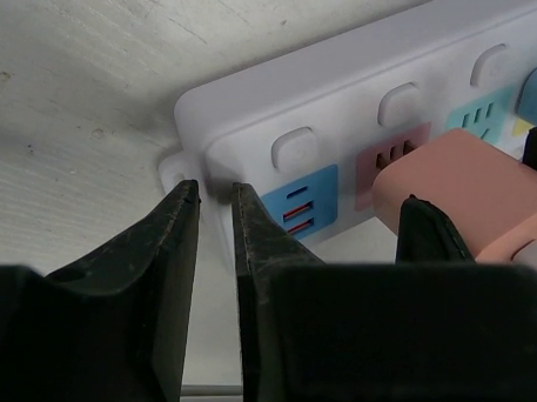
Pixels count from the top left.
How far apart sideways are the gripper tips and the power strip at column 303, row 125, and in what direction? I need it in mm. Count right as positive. 28
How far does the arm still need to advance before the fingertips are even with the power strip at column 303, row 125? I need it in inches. 0.6
